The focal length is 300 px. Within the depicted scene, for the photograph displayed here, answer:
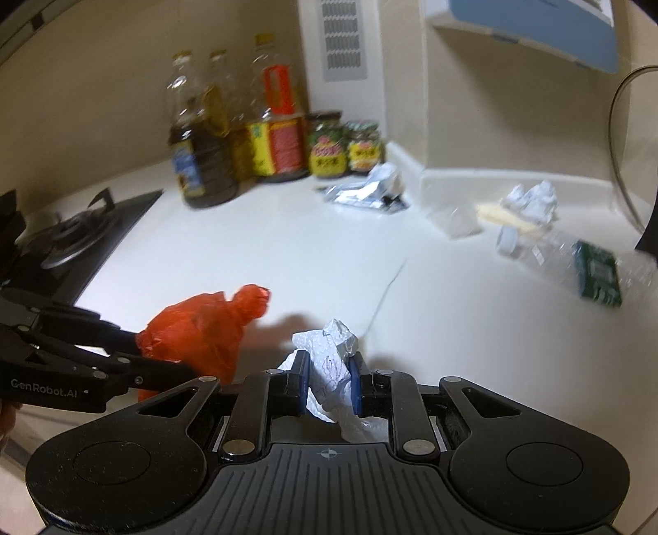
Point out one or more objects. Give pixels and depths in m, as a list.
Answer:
- paper wad (333,358): 0.126 m

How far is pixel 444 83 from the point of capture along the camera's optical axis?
1.013 ft

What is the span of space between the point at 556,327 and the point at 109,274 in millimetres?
547

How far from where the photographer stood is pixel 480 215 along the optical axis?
1.277ft

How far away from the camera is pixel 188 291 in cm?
31.5

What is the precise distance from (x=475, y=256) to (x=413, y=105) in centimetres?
23.3

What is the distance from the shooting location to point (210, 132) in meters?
0.437

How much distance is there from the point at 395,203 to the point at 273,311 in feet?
0.776

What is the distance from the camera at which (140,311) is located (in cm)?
29.3

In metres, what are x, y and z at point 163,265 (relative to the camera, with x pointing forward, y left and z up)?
(0.363, 0.214, 0.024)

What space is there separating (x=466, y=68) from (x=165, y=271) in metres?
0.466

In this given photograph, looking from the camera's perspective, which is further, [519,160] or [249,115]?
[249,115]

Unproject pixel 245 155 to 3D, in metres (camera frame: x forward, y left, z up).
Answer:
(0.543, 0.156, 0.246)

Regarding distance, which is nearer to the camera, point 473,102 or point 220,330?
point 220,330

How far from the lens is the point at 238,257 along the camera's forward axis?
35.9 cm

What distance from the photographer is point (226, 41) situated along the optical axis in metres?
0.489

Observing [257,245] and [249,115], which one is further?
[249,115]

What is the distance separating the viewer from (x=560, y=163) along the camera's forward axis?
1.222 ft
